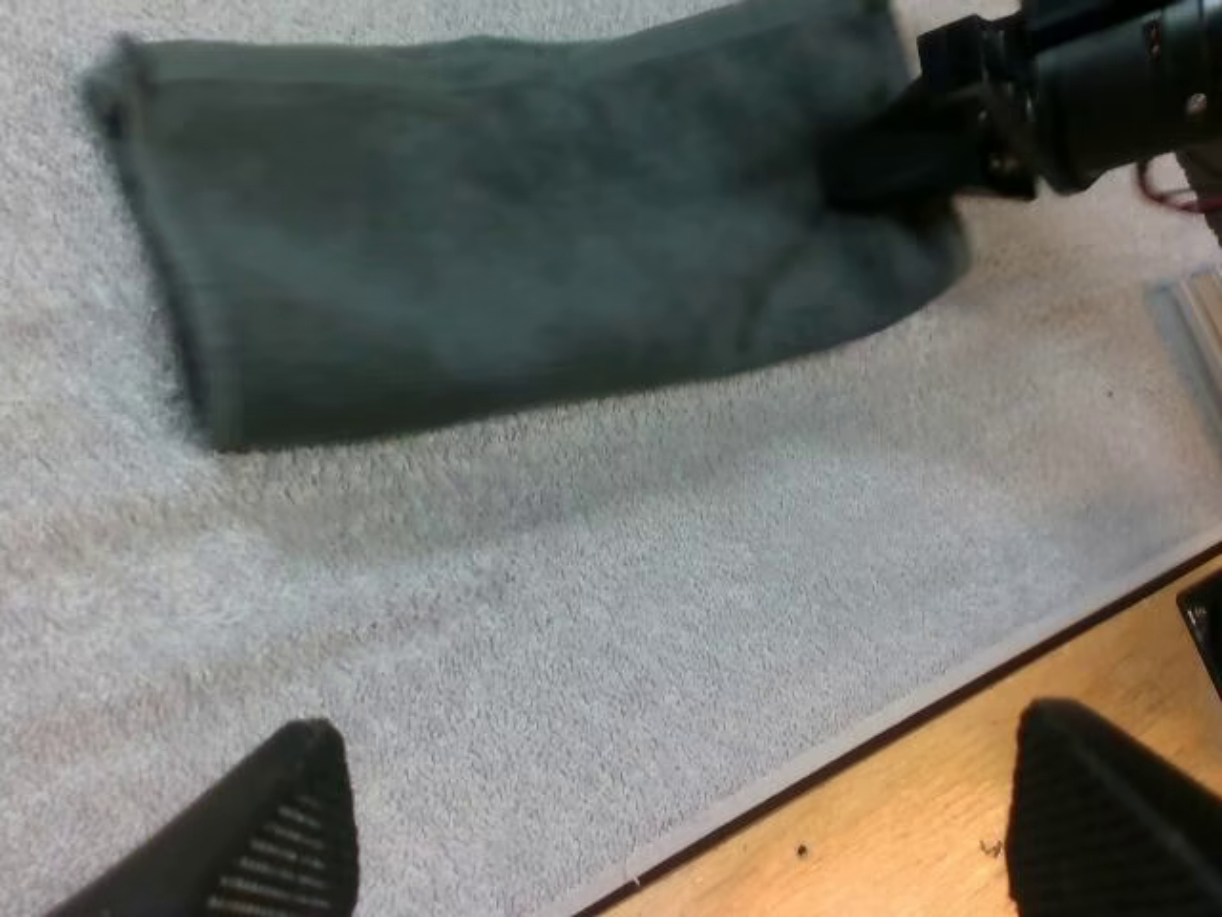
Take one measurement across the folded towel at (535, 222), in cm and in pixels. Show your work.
Actual size: about 27.9 cm
Opposite edges: (143, 246), (915, 200)
Apparent size = sqrt((915 - 143)^2 + (246 - 200)^2) = 773 px
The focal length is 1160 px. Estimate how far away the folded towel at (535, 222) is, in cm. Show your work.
Distance = focal length * actual size / apparent size = 1160 * 27.9 / 773 = 41.9 cm
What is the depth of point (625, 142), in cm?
42.9
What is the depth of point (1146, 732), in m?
0.48
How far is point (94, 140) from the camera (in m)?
0.34
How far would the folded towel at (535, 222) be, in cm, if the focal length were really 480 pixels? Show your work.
Distance = focal length * actual size / apparent size = 480 * 27.9 / 773 = 17.3 cm
